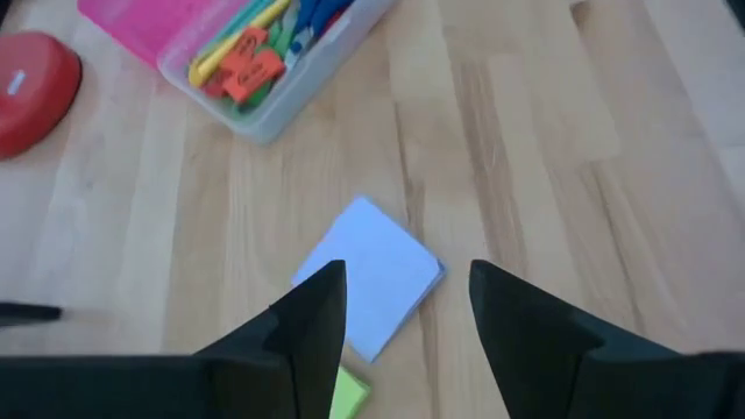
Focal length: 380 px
Question: To get to the pink perforated lid at 143,22, which way along the depth axis does the pale-blue notepad at 394,269 move, closer to the camera or farther from it?
(A) farther
(B) closer
Answer: (A)

Question: Toward the pale-blue notepad at 394,269 in the image: is the pink perforated lid at 143,22 moved up or down?
(A) up
(B) down
Answer: (B)

Question: Consider the pink perforated lid at 143,22. Is the pale-blue notepad at 394,269 to its right or its left in the image?
(A) right
(B) left
Answer: (A)

